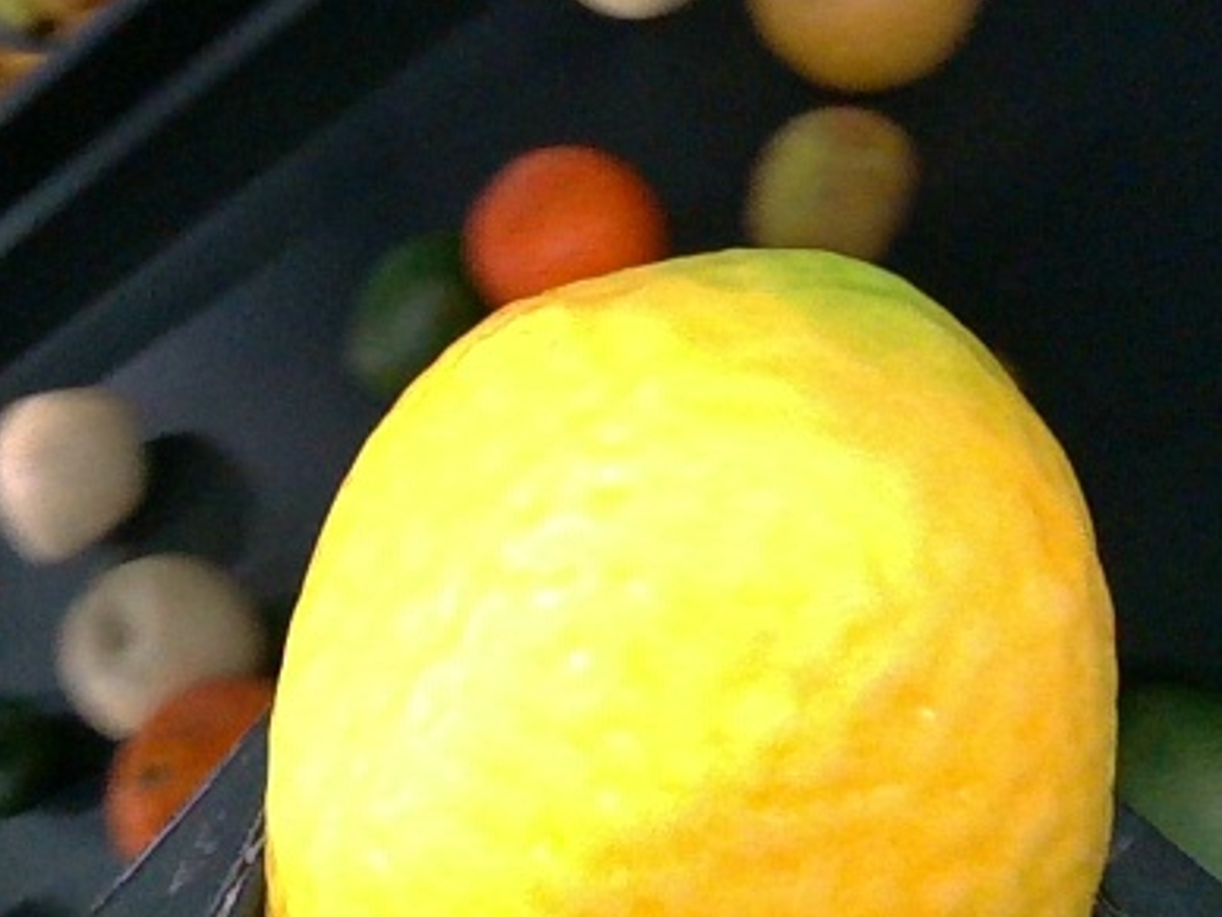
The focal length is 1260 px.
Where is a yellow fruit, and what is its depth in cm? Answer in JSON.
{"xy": [691, 738], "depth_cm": 6.1}
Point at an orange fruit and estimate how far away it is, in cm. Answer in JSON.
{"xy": [565, 215], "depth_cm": 48.8}
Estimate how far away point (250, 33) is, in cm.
64.4
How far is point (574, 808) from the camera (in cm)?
6.2
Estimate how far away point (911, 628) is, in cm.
6.2
